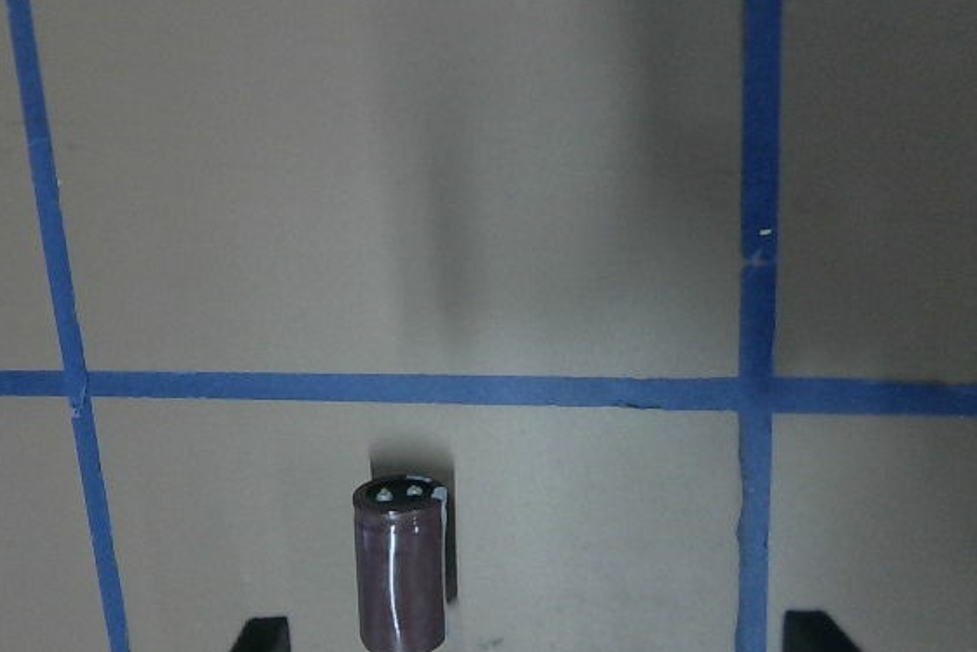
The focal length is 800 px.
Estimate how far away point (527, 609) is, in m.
0.268
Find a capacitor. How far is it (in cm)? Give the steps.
Location: (398, 506)
Endpoints: (357, 565), (444, 565)
Apparent span = 444 - 357 = 87 px
Physical span ≈ 2.7 cm
Depth = focal length · physical span / apparent span = 800 · 2.7 / 87 = 24.8 cm
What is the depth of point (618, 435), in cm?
24.6
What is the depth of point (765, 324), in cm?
23.0
